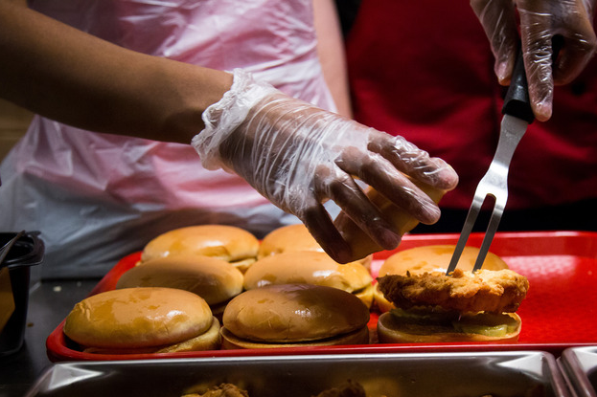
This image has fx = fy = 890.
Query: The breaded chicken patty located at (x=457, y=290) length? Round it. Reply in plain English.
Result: Estimated 10 centimeters.
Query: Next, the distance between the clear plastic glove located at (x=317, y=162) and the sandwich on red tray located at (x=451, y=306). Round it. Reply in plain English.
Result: 14 centimeters
